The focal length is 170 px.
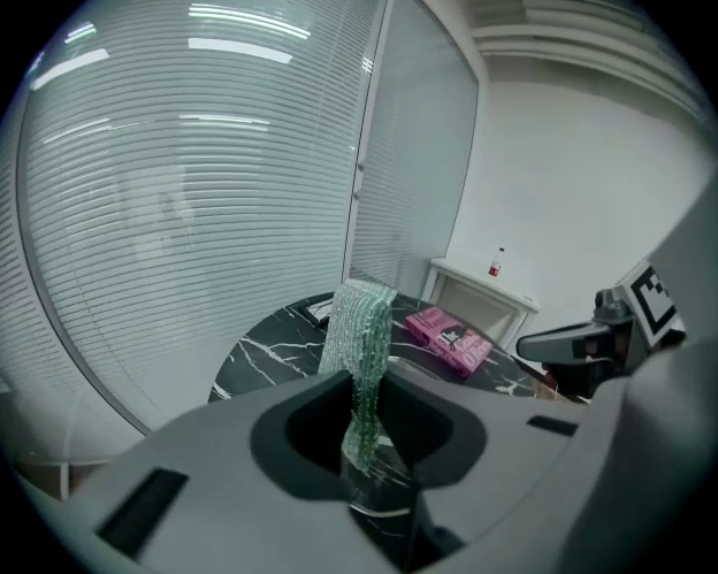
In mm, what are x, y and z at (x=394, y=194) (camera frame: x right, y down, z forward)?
(157, -417, 724)

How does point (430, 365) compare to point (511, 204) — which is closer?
point (430, 365)

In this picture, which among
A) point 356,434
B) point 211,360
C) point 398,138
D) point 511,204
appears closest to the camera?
point 356,434

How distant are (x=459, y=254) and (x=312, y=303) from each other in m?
1.255

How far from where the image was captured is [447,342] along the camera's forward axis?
44.0 centimetres

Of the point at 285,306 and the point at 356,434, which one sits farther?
the point at 285,306

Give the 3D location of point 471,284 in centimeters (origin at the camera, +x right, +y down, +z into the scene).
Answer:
(76.0, -1.6, 105.9)

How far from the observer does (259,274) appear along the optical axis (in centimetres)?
47.9

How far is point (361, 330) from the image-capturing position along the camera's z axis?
0.101 m

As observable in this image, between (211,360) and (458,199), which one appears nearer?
(211,360)

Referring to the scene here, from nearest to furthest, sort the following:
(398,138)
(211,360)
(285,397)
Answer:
(285,397) → (211,360) → (398,138)

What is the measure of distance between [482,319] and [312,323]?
1.471m

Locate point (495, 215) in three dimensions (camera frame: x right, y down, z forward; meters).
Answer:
(0.994, -0.525, 1.025)

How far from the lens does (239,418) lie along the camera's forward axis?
0.049 m

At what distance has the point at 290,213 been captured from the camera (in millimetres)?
469

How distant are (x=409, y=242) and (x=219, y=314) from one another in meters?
0.936

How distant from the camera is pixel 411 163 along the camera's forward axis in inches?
27.58

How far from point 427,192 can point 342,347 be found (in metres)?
1.027

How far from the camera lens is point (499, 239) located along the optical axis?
103.8 cm

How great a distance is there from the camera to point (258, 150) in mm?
333

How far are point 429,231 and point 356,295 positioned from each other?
1.111 m

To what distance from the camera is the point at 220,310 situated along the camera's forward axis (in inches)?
16.97

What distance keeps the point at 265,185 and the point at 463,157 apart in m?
1.304
